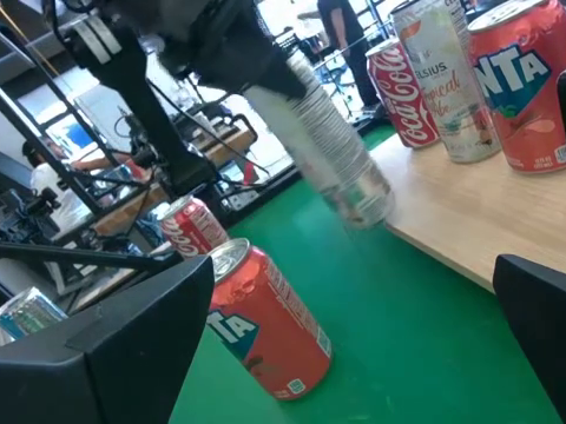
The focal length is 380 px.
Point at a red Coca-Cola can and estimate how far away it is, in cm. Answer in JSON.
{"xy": [390, 71], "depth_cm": 40.5}
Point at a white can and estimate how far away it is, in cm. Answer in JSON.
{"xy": [421, 18], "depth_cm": 30.3}
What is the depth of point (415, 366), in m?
0.272
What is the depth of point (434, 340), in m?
0.282
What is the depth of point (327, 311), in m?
0.372
